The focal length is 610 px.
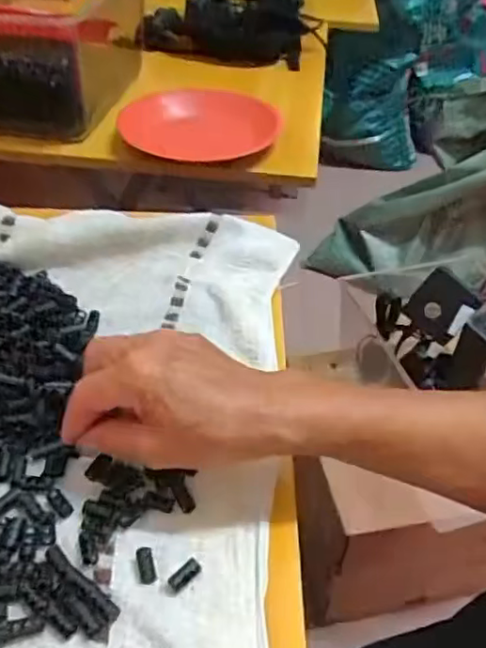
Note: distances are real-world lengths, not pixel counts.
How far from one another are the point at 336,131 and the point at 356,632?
118.2 cm

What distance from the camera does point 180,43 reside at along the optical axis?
3.305ft

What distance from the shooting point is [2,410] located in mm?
406

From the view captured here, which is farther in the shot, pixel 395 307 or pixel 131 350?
pixel 395 307

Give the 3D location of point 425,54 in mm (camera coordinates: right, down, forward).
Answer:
(479, -711, 1562)

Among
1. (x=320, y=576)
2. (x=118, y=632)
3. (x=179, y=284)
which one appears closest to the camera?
(x=118, y=632)

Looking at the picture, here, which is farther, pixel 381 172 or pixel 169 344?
pixel 381 172

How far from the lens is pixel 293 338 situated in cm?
137.7

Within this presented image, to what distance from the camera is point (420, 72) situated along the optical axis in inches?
62.65

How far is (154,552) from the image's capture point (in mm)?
356

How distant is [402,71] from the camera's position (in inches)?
60.97

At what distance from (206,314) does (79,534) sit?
204mm

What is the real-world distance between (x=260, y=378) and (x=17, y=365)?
182 millimetres

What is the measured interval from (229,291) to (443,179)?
2.628ft

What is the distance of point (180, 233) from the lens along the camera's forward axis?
0.555m

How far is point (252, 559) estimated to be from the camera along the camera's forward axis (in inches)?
13.87

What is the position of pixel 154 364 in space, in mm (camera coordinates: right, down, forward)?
(-48, 22, 330)

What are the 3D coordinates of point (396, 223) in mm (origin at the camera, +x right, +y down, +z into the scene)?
(313, -204, 1225)

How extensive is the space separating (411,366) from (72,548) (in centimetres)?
53.4

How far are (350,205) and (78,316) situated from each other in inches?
54.85

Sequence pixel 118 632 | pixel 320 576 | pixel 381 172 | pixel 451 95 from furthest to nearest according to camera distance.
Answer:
1. pixel 381 172
2. pixel 451 95
3. pixel 320 576
4. pixel 118 632

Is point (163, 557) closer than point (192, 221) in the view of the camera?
Yes

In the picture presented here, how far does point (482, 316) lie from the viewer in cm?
72.4
